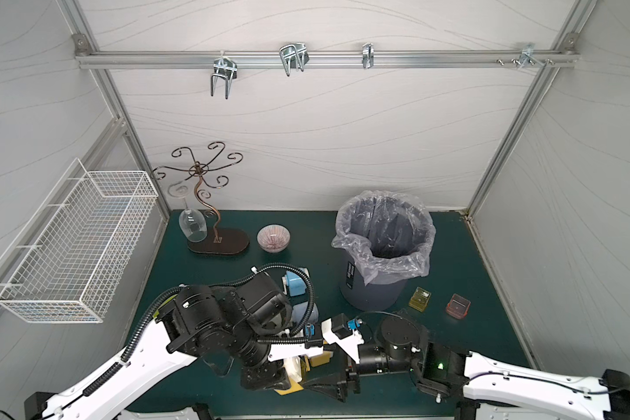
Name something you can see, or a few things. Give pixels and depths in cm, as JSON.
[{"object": "red transparent shavings tray", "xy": [458, 307], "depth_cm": 97.5}, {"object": "clear plastic bin liner", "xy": [386, 235], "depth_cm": 97.3}, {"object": "white wire basket", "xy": [68, 262], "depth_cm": 69.8}, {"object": "grey trash bin", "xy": [382, 297], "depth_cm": 98.4}, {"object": "hanging wine glass", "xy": [192, 224], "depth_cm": 91.4}, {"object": "striped ceramic bowl", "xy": [273, 238], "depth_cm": 113.5}]
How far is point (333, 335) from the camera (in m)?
0.544
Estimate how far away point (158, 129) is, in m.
0.988
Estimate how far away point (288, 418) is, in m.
0.805
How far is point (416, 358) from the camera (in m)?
0.526
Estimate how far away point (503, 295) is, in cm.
106.7
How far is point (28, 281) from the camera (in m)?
0.609
